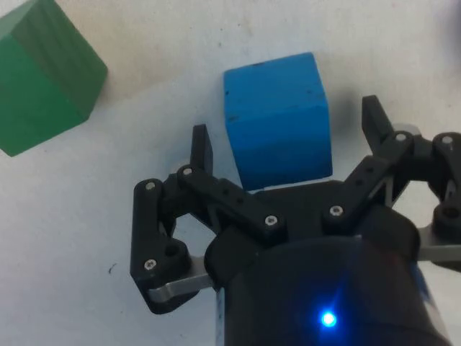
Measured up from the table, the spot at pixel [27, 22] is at 35 mm.
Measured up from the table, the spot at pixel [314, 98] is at 45 mm.
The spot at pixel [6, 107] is 52 mm above the table.
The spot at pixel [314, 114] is 51 mm above the table.
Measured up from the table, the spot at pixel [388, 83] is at 0 mm.
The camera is 222 mm above the table.
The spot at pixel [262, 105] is 41 mm above the table.
